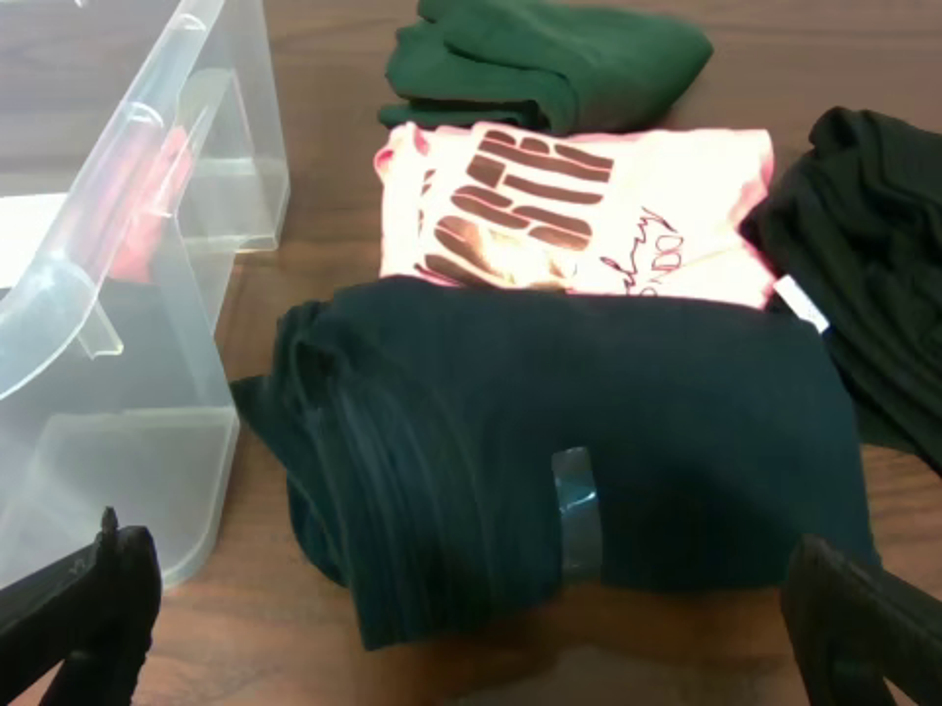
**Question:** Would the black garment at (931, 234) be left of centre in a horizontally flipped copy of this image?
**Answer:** Yes.

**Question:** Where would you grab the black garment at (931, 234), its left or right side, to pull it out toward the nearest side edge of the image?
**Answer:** Right.

